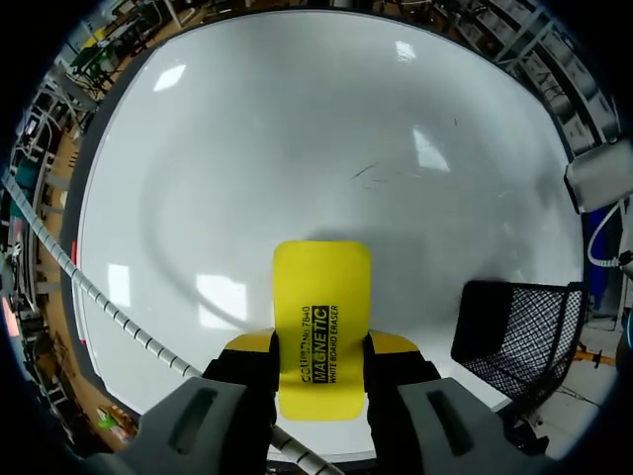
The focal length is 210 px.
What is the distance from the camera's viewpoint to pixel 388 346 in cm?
8.1

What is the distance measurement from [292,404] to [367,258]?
3.41 inches

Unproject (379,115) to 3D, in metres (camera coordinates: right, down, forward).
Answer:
(0.049, -0.109, 0.150)

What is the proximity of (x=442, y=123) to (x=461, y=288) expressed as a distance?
6.07 inches

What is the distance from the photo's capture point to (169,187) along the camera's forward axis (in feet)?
0.451

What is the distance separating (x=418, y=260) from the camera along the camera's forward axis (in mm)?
140

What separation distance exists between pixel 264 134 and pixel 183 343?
0.181 metres

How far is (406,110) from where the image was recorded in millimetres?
153

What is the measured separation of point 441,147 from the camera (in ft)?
0.494

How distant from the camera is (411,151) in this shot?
14.8 cm

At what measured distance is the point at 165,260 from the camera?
132 mm

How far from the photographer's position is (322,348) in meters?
0.090

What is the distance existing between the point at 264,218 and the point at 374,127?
114mm

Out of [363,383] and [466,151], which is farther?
[466,151]

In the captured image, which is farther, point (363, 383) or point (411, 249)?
point (411, 249)

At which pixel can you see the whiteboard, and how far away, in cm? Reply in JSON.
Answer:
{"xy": [297, 118], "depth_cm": 14.7}

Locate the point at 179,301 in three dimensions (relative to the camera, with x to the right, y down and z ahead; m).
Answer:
(-0.111, 0.046, 0.130)

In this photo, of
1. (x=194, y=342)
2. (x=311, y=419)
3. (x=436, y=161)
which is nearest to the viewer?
(x=311, y=419)
